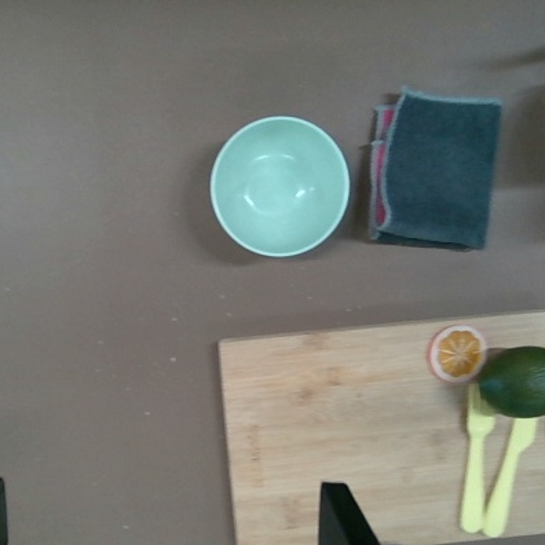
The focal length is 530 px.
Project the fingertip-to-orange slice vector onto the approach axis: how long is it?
35.5cm
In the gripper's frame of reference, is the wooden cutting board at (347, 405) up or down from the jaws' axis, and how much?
8.7cm down
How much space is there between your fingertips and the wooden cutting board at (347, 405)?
40.4cm
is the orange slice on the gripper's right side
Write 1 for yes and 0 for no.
1
